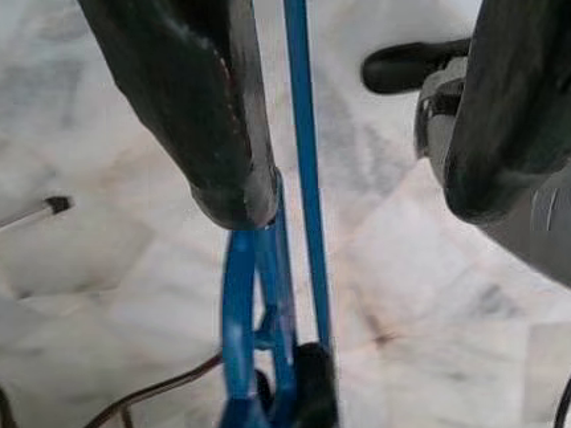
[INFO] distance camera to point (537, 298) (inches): 39
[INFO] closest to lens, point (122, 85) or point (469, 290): point (122, 85)
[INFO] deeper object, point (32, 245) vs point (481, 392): point (481, 392)
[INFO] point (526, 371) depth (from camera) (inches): 43
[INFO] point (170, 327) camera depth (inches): 41
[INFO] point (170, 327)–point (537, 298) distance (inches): 29
